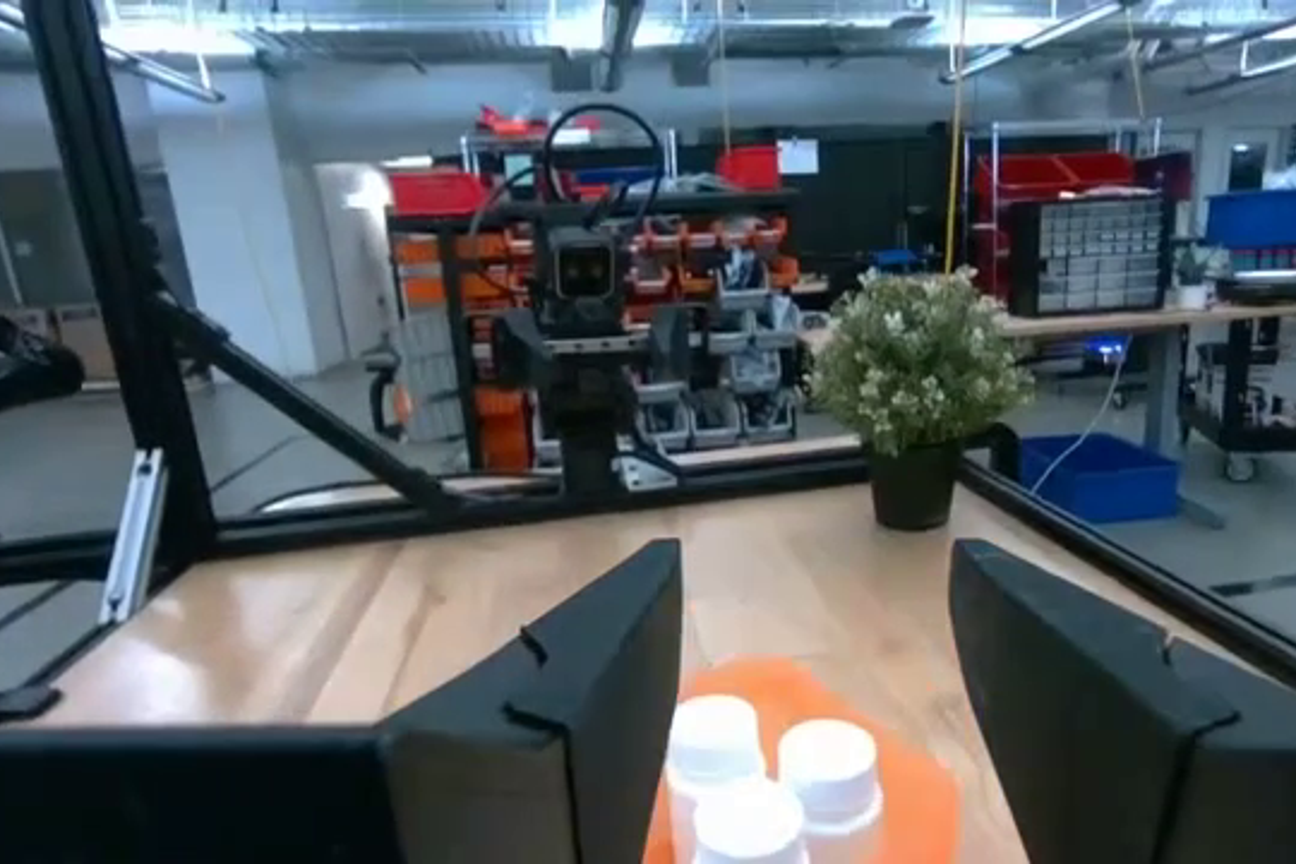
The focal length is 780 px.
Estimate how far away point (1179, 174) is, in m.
3.842
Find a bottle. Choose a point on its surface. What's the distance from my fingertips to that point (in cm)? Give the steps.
Where the fingertips would meet: pixel (813, 568), depth ~ 10.9 cm
Bottle: pixel (826, 752), depth ~ 28.4 cm
Forward = object depth - fingertip depth = 28.4 - 10.9 = 17.5 cm
Right of the fingertips ~ 2.2 cm
Down from the fingertips ~ 9.7 cm
Total distance = sqrt(forward**2 + right**2 + down**2) = sqrt(17.5**2 + 2.2**2 + 9.7**2) = 20.1 cm
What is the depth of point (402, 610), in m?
0.575
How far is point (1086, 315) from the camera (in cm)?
266.3
